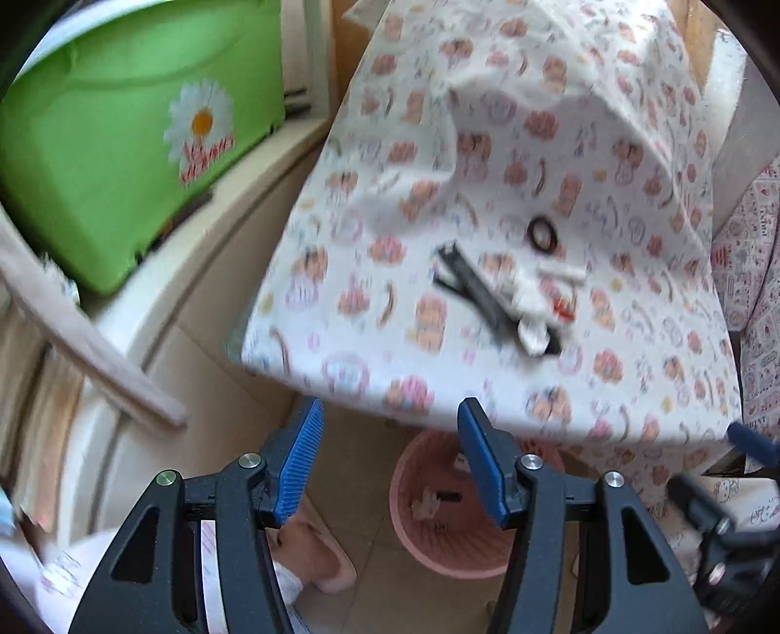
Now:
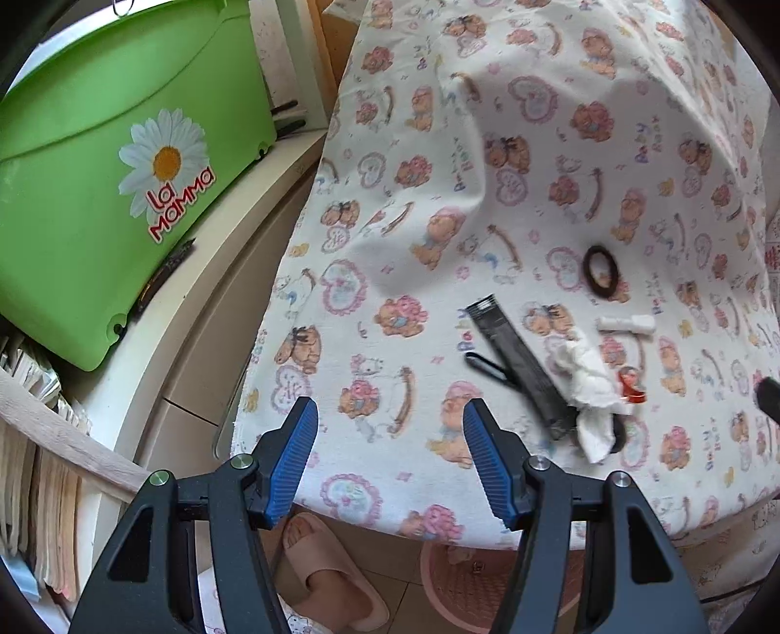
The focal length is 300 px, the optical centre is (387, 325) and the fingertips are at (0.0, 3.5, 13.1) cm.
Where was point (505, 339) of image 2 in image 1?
[463, 272]
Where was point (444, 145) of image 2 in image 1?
[428, 135]
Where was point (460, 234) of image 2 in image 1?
[434, 199]
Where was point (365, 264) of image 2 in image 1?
[362, 213]
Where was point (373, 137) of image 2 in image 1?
[373, 124]
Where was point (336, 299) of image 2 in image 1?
[339, 235]
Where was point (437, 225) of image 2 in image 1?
[418, 188]
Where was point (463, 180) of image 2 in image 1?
[439, 161]
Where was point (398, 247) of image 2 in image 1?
[387, 203]
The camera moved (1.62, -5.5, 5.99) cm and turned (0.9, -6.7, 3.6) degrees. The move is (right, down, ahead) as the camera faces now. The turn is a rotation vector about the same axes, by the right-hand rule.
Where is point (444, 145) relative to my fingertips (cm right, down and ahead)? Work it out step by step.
In image 1: (428, 135)
Lens distortion: too large to triangulate
Estimated depth ≈ 19.2 cm
Right of the camera ≈ 4.2 cm
Down from the camera ≈ -13.4 cm
Offset = (right, down, depth) − fingertips = (4.2, -13.4, 19.2) − (0.0, 3.5, 13.1) = (4.2, -16.9, 6.1) cm
Would the fingertips close on that exact spot? no
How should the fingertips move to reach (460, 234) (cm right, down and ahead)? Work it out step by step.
In image 1: (434, 199)
Lens distortion: too large to triangulate
Estimated depth ≈ 19.2 cm
Right of the camera ≈ 4.9 cm
Down from the camera ≈ -6.1 cm
Offset = (right, down, depth) − fingertips = (4.9, -6.1, 19.2) − (0.0, 3.5, 13.1) = (4.9, -9.6, 6.1) cm
Would the fingertips close on that exact spot? no
